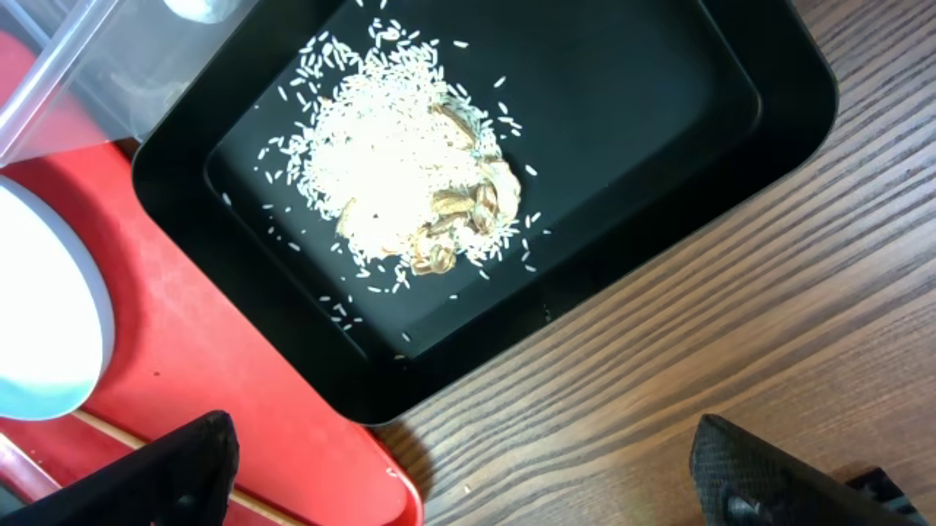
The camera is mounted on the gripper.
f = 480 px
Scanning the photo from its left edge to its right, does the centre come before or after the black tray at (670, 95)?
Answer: before
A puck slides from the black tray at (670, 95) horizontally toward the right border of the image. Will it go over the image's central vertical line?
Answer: no
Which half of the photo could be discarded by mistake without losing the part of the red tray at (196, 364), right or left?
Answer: right
